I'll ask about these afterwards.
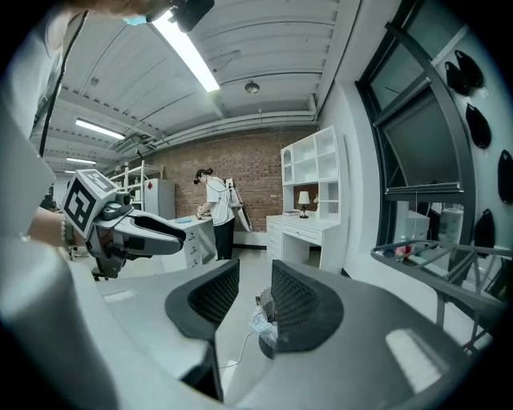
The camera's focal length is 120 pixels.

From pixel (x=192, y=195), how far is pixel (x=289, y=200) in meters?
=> 2.16 meters.
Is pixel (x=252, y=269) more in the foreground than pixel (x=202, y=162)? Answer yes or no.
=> Yes.
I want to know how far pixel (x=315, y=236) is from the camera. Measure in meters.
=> 1.09 meters.
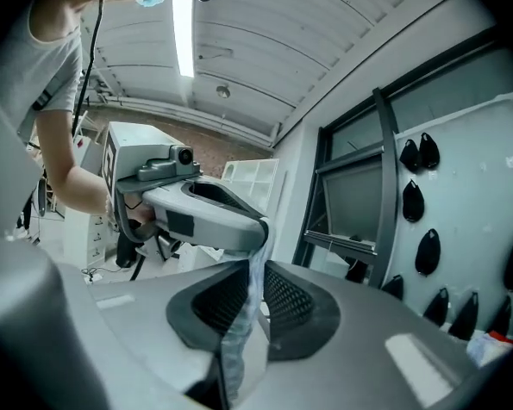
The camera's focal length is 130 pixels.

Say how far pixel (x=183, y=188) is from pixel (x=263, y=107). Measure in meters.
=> 2.38 meters.
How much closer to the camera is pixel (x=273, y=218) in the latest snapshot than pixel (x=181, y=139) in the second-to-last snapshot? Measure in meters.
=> 0.83 meters.
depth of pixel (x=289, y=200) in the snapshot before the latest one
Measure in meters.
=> 2.10 meters.
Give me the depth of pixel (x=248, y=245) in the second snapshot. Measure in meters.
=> 0.09 meters.
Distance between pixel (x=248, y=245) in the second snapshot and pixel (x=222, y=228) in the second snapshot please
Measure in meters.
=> 0.02 meters.
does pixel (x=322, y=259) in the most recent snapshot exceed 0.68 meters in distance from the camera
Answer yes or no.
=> Yes.
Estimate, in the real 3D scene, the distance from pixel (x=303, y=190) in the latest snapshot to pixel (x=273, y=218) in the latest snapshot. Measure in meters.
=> 0.51 meters.
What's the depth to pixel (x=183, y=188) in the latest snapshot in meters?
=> 0.11 meters.
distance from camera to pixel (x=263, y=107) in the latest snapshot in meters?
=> 1.85 meters.
